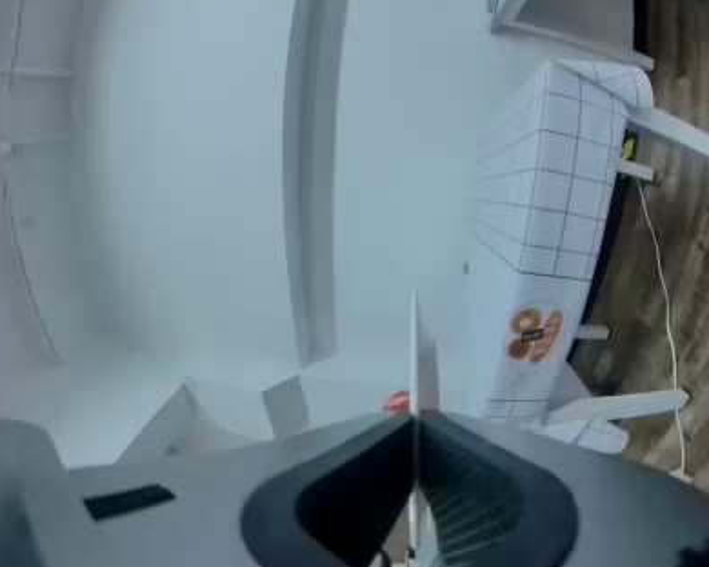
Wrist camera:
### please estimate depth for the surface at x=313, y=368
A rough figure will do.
Around 1098 mm.

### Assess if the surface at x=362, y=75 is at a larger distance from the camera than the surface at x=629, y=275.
Nope.

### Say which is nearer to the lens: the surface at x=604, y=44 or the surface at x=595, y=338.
The surface at x=604, y=44.

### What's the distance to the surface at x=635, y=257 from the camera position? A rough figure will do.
Around 770 mm.

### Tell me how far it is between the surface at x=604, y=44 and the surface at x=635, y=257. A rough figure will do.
Around 881 mm.

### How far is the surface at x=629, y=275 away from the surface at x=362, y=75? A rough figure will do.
Around 1296 mm.

